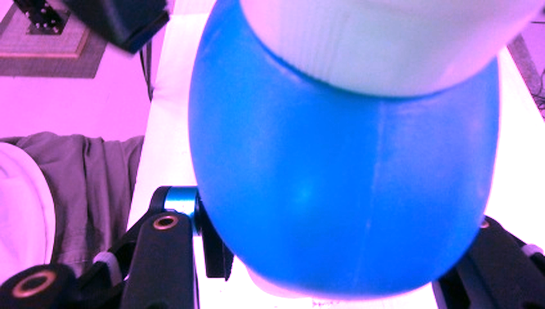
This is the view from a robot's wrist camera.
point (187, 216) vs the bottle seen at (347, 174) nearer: the bottle seen at (347, 174)
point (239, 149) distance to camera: 2.0 in
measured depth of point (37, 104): 49.1 in
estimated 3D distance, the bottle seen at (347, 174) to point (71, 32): 73.3 in
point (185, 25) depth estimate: 19.5 in
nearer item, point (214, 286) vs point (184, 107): point (214, 286)
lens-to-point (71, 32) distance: 56.8 in
